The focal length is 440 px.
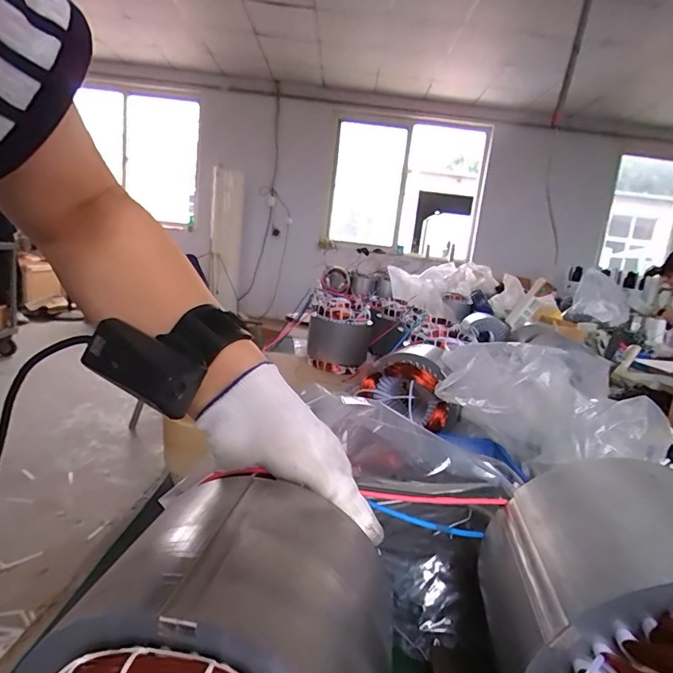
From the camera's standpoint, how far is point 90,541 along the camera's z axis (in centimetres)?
164.5

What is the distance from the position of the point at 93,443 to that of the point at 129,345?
2.55 m

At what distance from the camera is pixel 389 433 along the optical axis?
0.50m

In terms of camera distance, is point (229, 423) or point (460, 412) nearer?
point (229, 423)

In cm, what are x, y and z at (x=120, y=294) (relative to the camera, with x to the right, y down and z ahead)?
(-14.0, -2.7, 28.6)

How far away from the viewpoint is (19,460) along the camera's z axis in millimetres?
2074

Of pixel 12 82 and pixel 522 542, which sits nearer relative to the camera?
pixel 12 82

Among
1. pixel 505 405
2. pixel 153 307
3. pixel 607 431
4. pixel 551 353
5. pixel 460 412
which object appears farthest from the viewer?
pixel 551 353

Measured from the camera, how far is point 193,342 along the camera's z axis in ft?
0.89

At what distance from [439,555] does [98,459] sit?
2.34m

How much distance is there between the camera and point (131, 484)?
200.4cm

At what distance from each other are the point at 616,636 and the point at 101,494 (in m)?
2.14

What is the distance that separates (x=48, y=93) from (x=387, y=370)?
0.58 m

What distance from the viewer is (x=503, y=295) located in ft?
7.65

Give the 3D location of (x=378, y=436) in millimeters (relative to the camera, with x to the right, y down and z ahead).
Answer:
(48, 115, 508)

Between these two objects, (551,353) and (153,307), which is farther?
(551,353)

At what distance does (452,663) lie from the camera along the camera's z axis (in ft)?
1.05

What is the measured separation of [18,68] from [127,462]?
7.590 ft

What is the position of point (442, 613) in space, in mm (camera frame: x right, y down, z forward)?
(80, 209, 334)

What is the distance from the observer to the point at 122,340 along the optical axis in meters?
0.25

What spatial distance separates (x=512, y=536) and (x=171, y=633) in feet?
0.61

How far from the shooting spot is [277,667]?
162mm

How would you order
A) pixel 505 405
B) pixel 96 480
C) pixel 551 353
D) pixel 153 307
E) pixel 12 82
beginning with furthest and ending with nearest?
1. pixel 96 480
2. pixel 551 353
3. pixel 505 405
4. pixel 153 307
5. pixel 12 82
